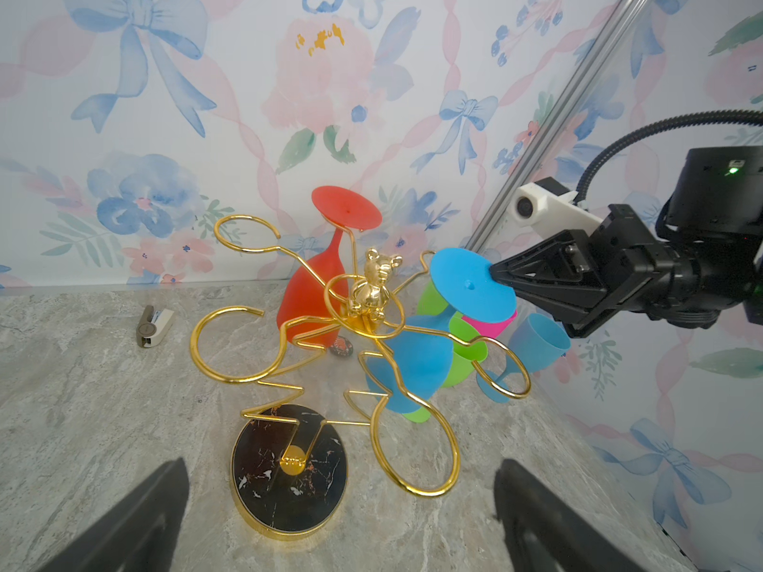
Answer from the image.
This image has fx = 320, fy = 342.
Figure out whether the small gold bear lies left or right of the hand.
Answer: right
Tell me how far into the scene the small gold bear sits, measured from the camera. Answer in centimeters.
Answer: 23.9
